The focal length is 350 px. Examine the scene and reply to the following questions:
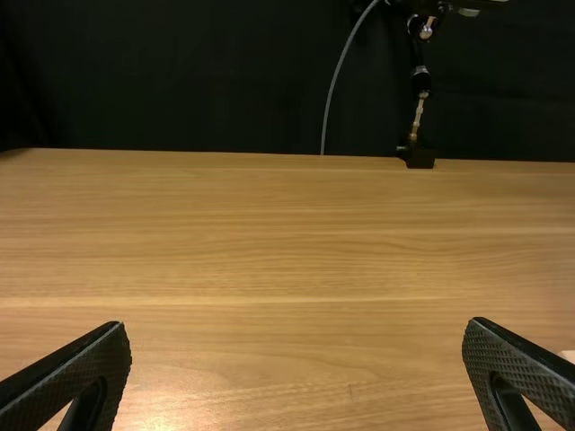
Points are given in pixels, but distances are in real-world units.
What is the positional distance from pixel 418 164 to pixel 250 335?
0.44 m

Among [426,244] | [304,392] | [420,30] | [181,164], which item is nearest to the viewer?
[304,392]

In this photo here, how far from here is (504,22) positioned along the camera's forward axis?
61.2cm

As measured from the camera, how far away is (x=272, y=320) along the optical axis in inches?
11.43

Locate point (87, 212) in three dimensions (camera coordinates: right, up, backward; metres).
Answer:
(-0.243, 0.002, -0.418)

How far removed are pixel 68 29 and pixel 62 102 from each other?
0.12m

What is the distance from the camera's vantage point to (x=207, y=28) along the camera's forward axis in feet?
1.85

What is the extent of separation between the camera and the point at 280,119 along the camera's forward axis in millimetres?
646

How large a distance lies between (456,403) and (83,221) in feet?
1.33

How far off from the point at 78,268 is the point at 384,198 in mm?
376

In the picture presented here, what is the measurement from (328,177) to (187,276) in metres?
0.28

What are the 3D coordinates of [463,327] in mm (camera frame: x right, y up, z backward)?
(145, -96, -294)

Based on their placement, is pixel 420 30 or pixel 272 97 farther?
pixel 272 97

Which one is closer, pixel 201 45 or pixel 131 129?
pixel 201 45

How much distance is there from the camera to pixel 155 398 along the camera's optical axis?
22.7 centimetres

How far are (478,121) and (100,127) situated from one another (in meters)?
0.72

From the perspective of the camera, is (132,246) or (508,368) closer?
(508,368)

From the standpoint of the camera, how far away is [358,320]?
0.29m

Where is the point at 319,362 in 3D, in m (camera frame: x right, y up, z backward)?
(0.021, -0.109, -0.257)

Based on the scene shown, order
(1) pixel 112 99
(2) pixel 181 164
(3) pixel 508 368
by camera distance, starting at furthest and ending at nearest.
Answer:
1. (1) pixel 112 99
2. (2) pixel 181 164
3. (3) pixel 508 368

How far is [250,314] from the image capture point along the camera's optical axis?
0.964ft

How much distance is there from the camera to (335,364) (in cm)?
25.7

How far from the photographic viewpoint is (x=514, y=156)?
2.404ft
